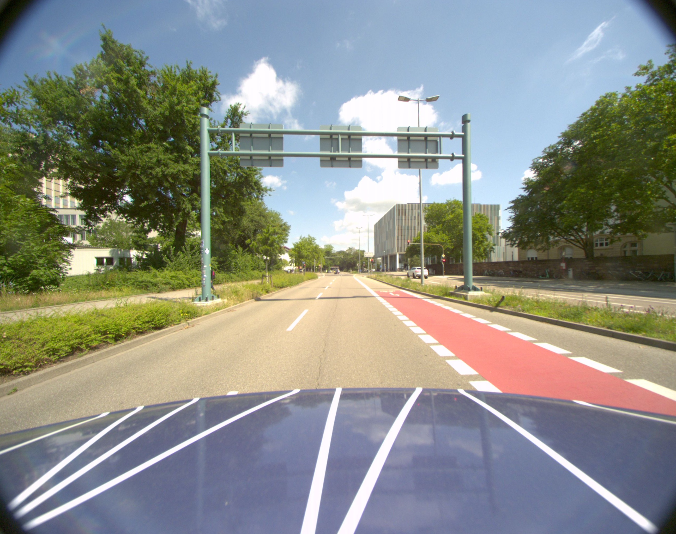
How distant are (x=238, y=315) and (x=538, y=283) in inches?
1115

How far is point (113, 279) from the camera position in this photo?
13.4 meters

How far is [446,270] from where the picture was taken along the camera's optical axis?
49.1 metres

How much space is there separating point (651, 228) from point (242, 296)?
32.5 meters

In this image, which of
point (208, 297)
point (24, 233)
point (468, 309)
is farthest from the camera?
point (24, 233)

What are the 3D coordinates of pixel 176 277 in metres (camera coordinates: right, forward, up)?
(-10.84, 15.76, -0.53)

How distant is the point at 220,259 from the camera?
22.8 meters

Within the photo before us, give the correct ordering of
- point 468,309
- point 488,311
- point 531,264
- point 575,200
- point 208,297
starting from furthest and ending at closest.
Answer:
point 531,264 → point 575,200 → point 208,297 → point 468,309 → point 488,311

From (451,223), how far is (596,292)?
34.2 metres

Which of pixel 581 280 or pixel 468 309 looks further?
pixel 581 280

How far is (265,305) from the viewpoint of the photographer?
37.1 feet

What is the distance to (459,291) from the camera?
10294mm

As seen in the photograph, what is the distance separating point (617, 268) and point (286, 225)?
39.0 m

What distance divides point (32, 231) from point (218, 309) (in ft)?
30.6

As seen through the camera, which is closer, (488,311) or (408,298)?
(488,311)

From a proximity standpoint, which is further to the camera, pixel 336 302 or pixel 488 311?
pixel 336 302

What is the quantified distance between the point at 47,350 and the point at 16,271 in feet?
39.7

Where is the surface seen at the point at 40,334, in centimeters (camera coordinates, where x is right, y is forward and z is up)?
(-538, 427, -117)

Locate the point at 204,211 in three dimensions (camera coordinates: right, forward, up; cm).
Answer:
(-521, 915, 223)

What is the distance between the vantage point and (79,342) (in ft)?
14.2

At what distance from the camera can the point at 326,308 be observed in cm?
978

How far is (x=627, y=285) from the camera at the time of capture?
17.6m

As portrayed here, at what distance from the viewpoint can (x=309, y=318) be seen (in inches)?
315
